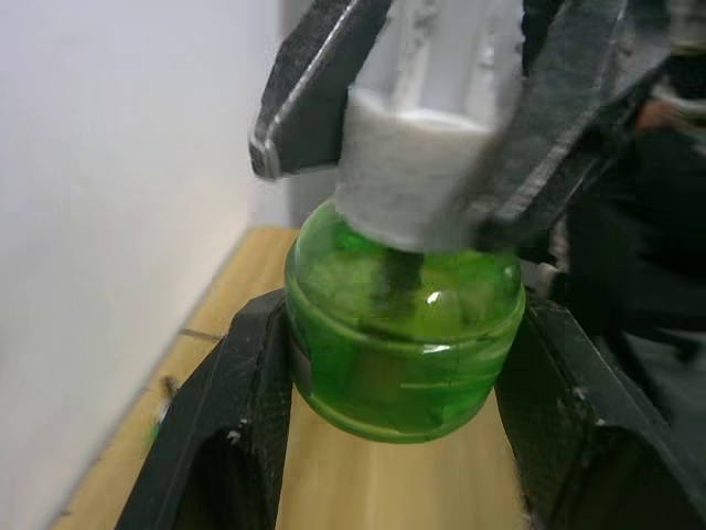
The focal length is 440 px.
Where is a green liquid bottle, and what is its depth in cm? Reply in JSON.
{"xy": [403, 336], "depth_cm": 6.1}
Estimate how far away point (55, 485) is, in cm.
26.6
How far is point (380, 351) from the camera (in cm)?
6.2
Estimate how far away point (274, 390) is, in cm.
6.8
